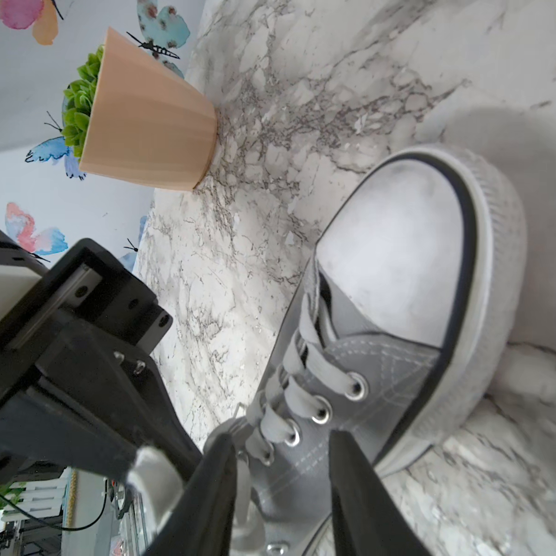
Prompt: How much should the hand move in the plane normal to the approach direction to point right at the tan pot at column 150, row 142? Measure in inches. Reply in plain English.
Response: The alignment correction needed for the tan pot at column 150, row 142 in the gripper's own frame is 5.1 in to the left and 2.4 in up.

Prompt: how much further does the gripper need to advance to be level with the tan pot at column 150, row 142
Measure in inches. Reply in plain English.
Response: Only counting the approach direction, the tan pot is forward of the fingertip plane by 11.0 in.

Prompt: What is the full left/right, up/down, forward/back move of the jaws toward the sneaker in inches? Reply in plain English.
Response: Using the gripper's own axes, the move from the fingertips to the sneaker is 1.5 in to the right, 1.2 in up and 0.7 in forward.

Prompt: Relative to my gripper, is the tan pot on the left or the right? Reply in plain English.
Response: To bring the tool in line with the tan pot, nudge it left.

